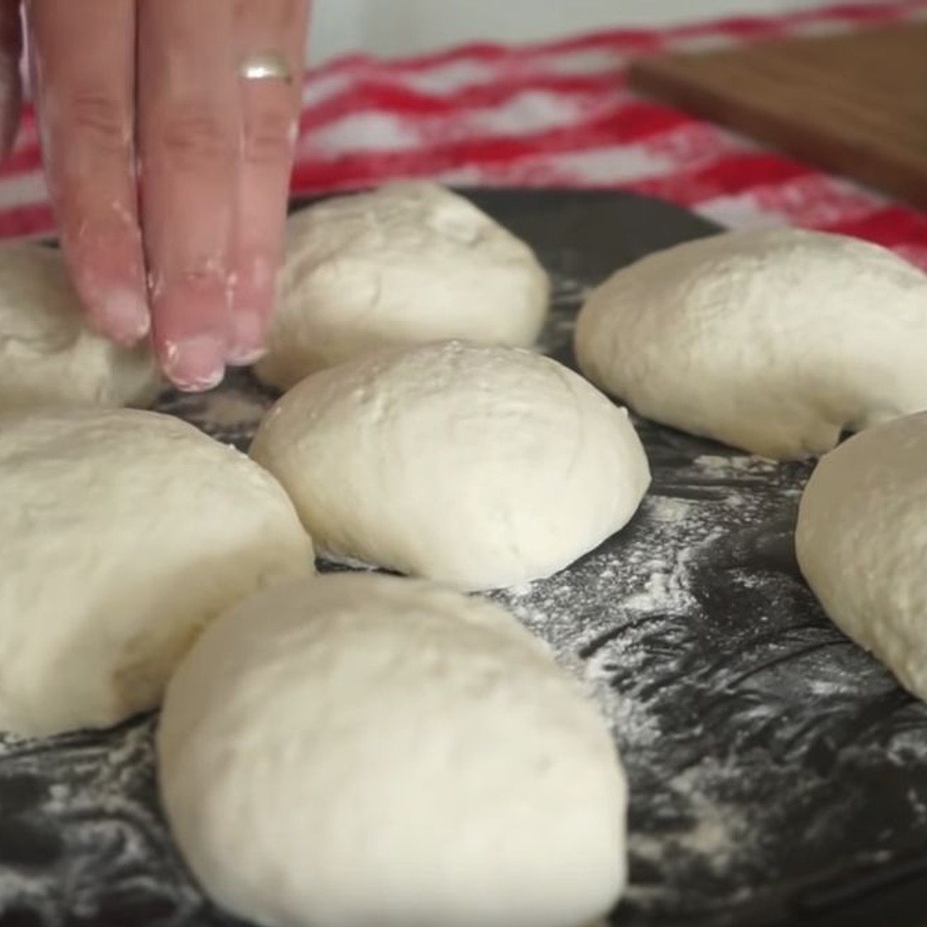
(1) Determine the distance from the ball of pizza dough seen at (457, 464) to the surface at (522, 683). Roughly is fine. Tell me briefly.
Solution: Looks like 8 centimeters.
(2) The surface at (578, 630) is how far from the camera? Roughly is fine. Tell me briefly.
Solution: Maybe 48 centimeters.
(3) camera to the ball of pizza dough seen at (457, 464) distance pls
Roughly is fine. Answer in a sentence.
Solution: It's 49 centimeters away.
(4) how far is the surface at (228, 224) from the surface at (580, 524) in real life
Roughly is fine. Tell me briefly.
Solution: Roughly 11 centimeters in a straight line.
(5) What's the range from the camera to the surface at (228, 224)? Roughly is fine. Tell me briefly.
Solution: Maybe 50 centimeters.
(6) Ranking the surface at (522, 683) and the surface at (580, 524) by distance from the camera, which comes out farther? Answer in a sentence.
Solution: It would be the surface at (580, 524).
